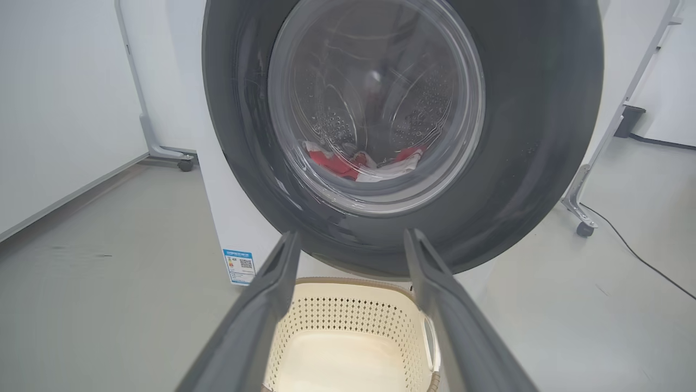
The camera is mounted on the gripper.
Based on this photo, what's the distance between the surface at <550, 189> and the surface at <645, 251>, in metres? Looks like 1.09m.
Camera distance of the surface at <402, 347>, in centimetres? Close to 52cm.
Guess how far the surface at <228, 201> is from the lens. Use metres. Depth: 0.49m.
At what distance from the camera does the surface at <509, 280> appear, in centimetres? Somewhere near 74cm.
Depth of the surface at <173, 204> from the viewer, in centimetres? Its depth is about 91cm.
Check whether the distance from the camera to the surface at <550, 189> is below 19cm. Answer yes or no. no
